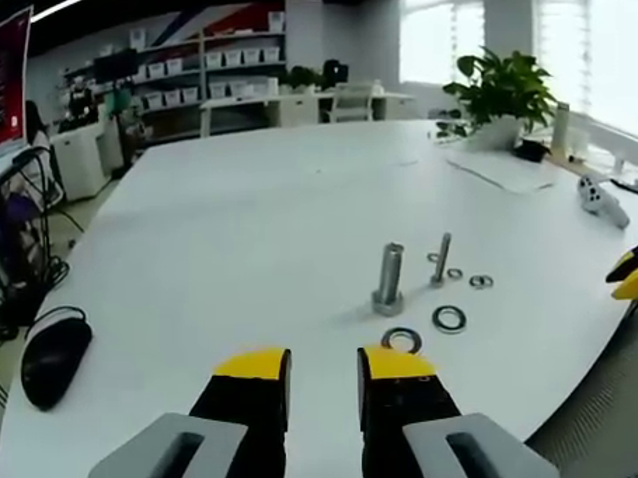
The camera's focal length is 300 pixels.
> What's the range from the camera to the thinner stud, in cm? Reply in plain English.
It's roughly 28.7 cm from the lens.
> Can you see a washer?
Yes.
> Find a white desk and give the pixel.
(247, 227)
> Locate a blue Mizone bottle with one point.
I don't see the blue Mizone bottle anywhere in the frame.
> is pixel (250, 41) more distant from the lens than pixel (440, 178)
Yes.
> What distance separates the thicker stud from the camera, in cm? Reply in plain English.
About 25.6 cm.
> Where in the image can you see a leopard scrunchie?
I can't answer that: there isn't a leopard scrunchie in the photo.
